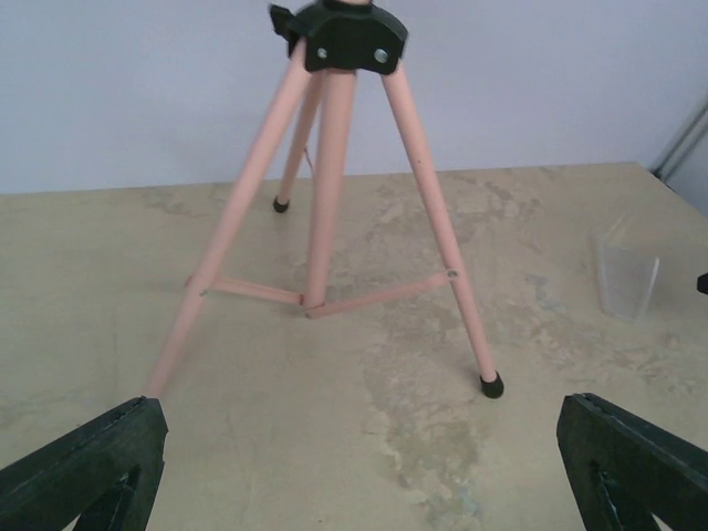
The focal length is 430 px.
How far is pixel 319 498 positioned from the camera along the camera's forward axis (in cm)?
31.9

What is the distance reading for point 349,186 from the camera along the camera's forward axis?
0.592m

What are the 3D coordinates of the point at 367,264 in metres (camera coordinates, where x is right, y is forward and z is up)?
(0.014, 0.494, 0.002)

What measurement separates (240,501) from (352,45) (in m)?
0.307

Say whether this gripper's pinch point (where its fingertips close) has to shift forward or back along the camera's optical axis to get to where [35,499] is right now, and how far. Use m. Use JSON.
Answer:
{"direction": "back", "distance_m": 0.036}

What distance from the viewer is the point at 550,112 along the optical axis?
63.3 cm

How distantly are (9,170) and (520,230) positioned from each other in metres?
0.615

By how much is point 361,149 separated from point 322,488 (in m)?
0.419

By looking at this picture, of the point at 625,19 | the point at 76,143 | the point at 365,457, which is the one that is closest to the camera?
the point at 365,457

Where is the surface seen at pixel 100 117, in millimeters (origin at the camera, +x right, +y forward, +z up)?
(-274, 459, 160)

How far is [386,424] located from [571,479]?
291mm

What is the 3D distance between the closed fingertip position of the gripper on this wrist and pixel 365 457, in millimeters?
276

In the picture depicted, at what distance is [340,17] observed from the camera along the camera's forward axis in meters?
0.205

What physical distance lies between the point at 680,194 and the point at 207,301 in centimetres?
82.4

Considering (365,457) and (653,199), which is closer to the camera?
(365,457)

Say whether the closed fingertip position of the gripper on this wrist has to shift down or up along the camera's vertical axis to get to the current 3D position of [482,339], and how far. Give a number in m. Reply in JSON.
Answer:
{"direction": "down", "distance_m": 0.025}

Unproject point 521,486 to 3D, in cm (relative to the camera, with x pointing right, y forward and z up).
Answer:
(13.4, 34.6, -17.7)

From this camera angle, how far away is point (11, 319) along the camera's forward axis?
382 millimetres

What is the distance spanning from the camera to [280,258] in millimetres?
481

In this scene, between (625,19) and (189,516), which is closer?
(189,516)

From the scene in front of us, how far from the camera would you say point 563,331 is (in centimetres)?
46.7

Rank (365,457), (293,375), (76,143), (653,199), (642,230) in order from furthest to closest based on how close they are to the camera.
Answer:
(653,199) → (642,230) → (76,143) → (293,375) → (365,457)

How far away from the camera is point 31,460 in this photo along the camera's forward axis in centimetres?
6.5

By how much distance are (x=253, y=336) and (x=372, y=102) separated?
1.064 feet

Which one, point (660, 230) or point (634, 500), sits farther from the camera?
point (660, 230)

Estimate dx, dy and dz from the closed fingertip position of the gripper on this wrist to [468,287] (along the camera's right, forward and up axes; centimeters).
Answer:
(8.2, 22.5, 1.9)

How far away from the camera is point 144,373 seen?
0.366 metres
